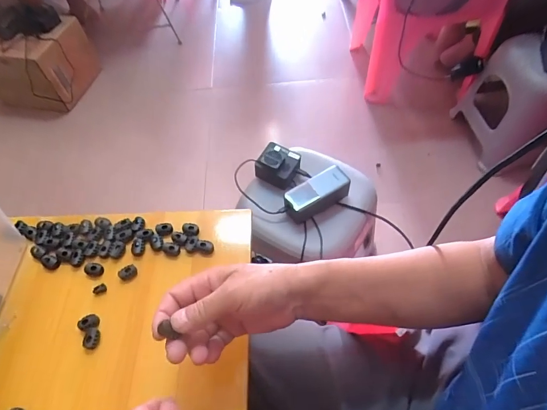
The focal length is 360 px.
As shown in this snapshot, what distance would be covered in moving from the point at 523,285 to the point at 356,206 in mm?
444

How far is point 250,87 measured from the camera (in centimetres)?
135.3

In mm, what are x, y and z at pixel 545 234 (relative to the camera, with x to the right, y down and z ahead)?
(207, 23, 270)

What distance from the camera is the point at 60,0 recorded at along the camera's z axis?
157.3 cm

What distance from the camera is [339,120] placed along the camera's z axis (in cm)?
148.0

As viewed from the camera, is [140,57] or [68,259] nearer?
[68,259]

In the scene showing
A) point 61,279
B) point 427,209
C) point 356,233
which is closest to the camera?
point 61,279

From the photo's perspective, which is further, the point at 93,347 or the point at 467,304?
the point at 93,347

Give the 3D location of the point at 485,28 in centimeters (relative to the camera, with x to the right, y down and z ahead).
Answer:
(62.3, -52.1, 104.3)

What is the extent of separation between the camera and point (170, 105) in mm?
1434

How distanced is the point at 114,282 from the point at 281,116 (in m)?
1.177

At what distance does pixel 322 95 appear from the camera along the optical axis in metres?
1.405

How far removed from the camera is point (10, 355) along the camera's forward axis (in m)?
0.405

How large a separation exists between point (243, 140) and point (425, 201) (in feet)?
2.740

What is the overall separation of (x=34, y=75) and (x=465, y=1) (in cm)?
142.3

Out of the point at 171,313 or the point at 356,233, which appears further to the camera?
the point at 356,233

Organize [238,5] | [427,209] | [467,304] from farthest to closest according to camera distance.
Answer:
[238,5], [427,209], [467,304]

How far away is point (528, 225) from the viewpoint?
11.73 inches

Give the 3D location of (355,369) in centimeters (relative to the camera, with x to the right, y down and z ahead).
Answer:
(9.9, 19.8, 42.7)

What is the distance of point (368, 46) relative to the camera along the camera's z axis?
151.3 cm

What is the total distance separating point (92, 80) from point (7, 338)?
119.2 cm

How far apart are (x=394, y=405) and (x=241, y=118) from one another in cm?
126.0

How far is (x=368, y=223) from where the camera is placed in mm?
727
